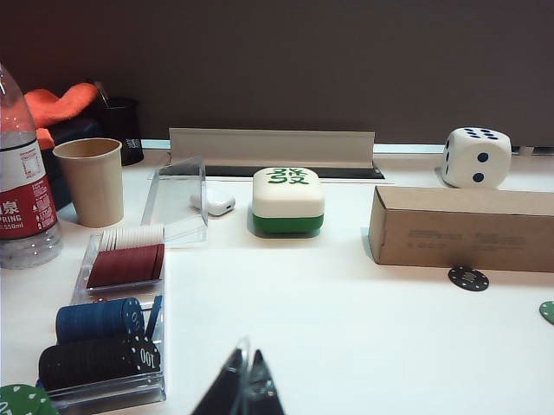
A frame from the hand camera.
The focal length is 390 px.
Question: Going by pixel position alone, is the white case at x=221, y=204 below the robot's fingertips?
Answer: no

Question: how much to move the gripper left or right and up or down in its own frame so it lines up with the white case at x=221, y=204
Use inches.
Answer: left: 3.1 in, then down: 6.5 in

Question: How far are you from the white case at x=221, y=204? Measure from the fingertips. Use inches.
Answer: 16.9 in

